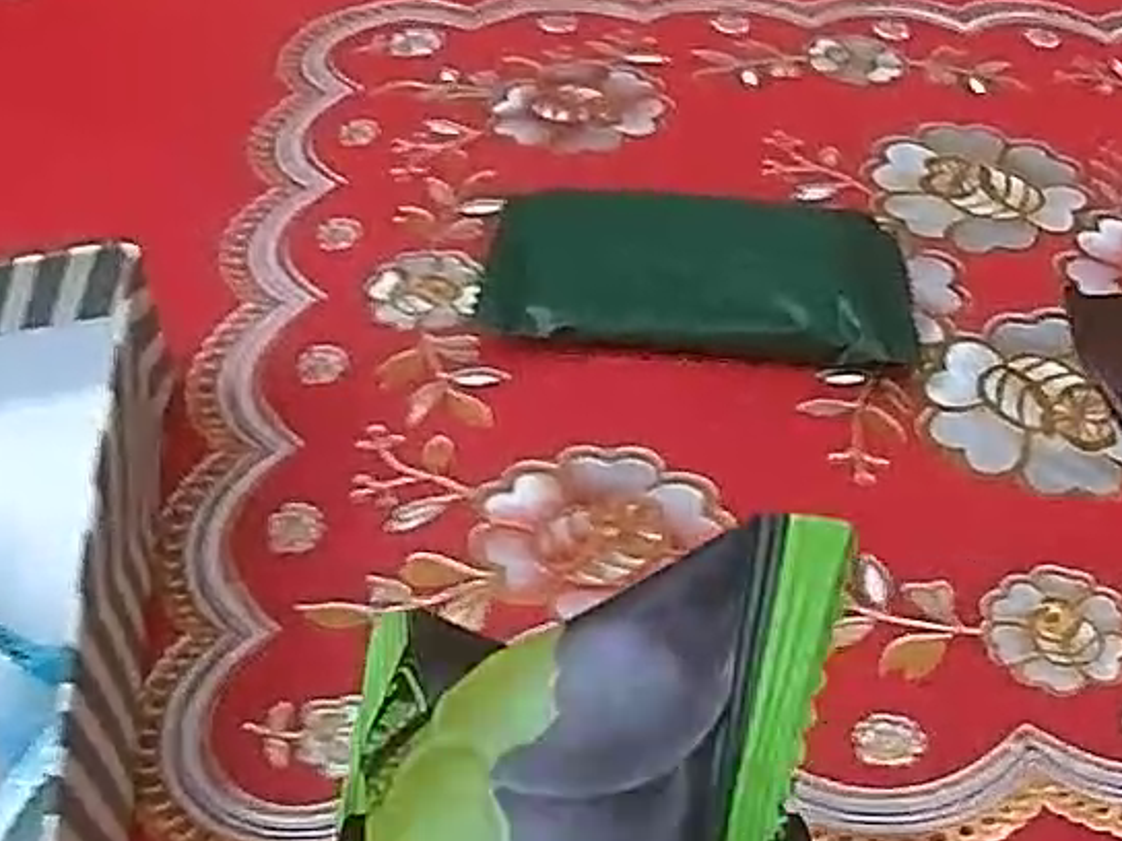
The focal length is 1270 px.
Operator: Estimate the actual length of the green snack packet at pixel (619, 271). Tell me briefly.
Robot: Roughly 9.5 cm at its longest.
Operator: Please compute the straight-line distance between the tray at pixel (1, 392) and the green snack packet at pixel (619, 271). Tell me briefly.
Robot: About 13.9 cm apart.
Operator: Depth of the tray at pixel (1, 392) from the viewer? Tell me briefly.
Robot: Approximately 25.7 cm.
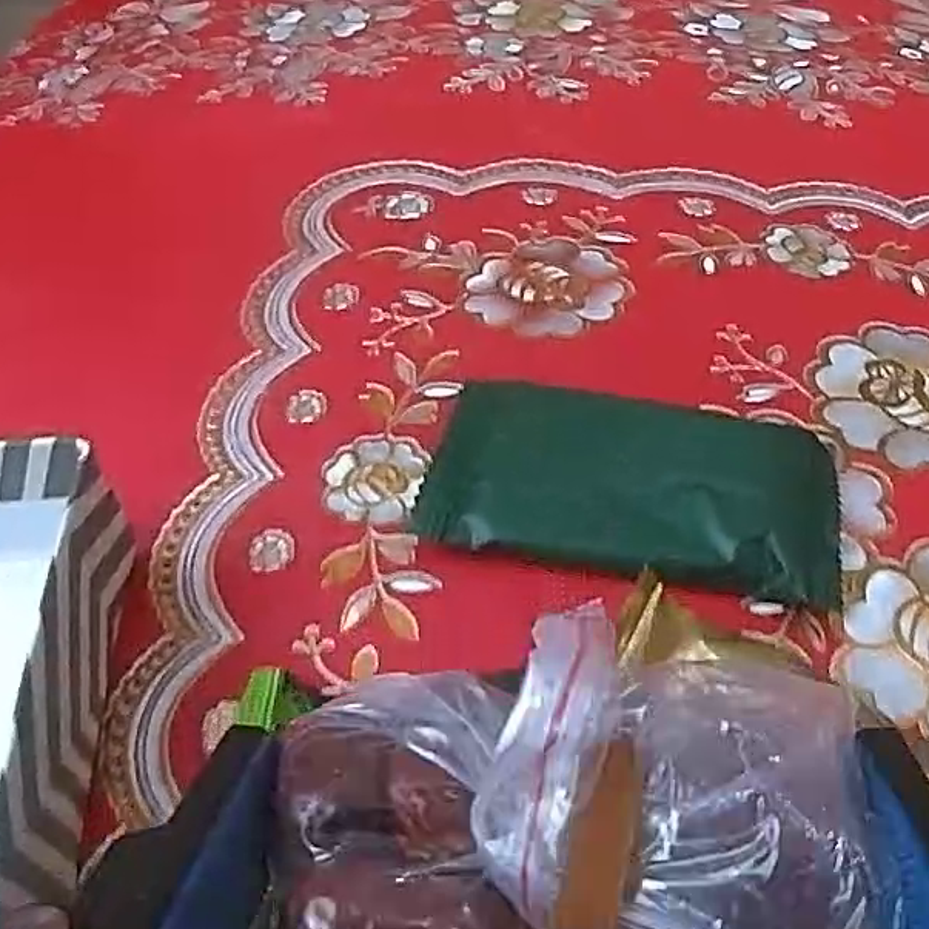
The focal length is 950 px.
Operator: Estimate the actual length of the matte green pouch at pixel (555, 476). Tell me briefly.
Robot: Roughly 9.4 cm at its longest.
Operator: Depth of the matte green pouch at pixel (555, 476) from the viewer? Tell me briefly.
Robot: Approximately 21.5 cm.
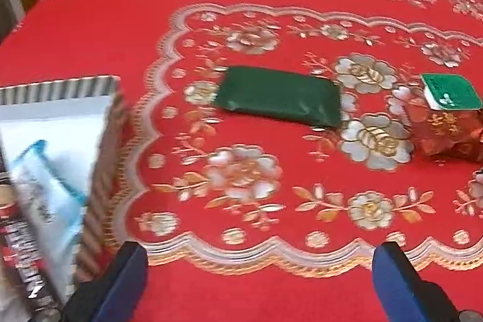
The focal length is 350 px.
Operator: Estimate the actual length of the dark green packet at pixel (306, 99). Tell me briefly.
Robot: Roughly 9.4 cm at its longest.
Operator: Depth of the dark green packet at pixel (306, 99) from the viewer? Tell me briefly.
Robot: Approximately 26.1 cm.
